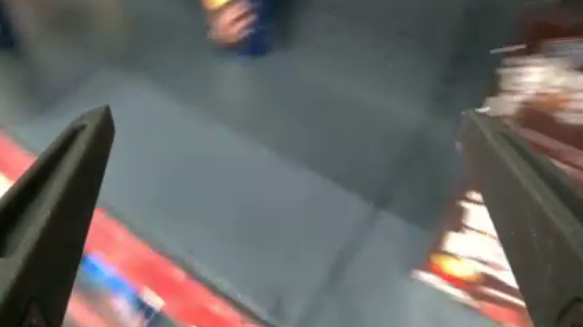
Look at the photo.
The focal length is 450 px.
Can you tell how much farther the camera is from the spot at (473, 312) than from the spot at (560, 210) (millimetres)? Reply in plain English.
The spot at (473, 312) is 232 mm farther back.
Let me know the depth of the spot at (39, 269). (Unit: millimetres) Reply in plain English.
Approximately 76 mm.
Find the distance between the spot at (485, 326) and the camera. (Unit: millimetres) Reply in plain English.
Around 316 mm.
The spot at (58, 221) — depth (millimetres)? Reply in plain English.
Its depth is about 83 mm.
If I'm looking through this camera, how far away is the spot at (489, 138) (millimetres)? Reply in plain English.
109 mm or so.
